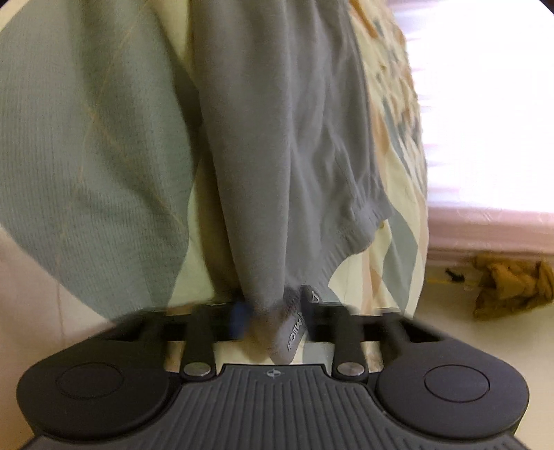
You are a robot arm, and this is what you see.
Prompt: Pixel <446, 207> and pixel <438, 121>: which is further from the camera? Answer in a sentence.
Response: In this photo, of pixel <446, 207> and pixel <438, 121>, the more distant one is pixel <446, 207>.

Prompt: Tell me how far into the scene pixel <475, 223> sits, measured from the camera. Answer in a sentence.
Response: Measured from the camera, pixel <475, 223> is 4.8 feet away.

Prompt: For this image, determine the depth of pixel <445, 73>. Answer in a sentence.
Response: Pixel <445, 73> appears at a camera distance of 3.8 feet.

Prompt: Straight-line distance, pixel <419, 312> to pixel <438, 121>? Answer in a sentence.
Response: The direct distance between pixel <419, 312> and pixel <438, 121> works out to 4.6 feet.

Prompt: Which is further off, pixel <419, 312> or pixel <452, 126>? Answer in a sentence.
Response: Between pixel <419, 312> and pixel <452, 126>, the more distant from the lens is pixel <419, 312>.

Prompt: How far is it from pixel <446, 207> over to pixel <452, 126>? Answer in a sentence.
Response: The distance of pixel <446, 207> from pixel <452, 126> is about 1.9 feet.

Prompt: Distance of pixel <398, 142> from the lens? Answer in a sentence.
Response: In this image, the depth of pixel <398, 142> is roughly 1.6 feet.

